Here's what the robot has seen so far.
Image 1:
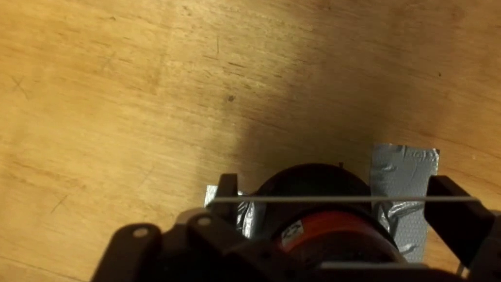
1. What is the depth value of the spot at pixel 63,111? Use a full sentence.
The spot at pixel 63,111 has a depth from the camera of 26.1 cm.
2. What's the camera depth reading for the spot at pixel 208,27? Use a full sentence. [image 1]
In camera coordinates, the spot at pixel 208,27 has a depth of 25.0 cm.
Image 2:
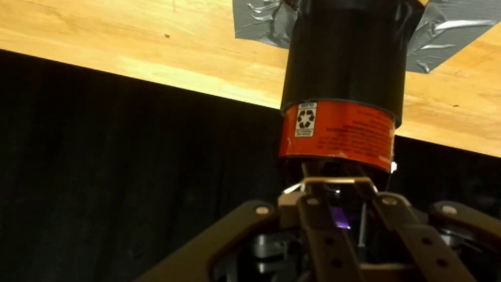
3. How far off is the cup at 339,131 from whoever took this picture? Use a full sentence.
The depth of the cup at 339,131 is 19.7 cm.
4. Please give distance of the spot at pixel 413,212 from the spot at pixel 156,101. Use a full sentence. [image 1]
The spot at pixel 413,212 and the spot at pixel 156,101 are 20.3 cm apart.
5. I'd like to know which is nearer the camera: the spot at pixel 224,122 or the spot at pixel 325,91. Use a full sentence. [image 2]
Between the spot at pixel 325,91 and the spot at pixel 224,122, the nearer to the camera turns out to be the spot at pixel 325,91.
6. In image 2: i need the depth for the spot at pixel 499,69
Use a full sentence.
From where the picture was taken, the spot at pixel 499,69 is about 27.3 cm away.
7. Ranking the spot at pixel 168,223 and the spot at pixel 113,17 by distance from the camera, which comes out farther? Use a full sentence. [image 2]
Between the spot at pixel 168,223 and the spot at pixel 113,17, the object deeper in the scene is the spot at pixel 168,223.
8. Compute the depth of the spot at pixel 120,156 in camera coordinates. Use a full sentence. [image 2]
Measured from the camera, the spot at pixel 120,156 is 60.7 cm away.
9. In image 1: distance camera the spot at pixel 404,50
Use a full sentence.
The camera depth at the spot at pixel 404,50 is 24.7 cm.
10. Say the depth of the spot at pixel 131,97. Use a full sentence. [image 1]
The camera is separated from the spot at pixel 131,97 by 25.8 cm.
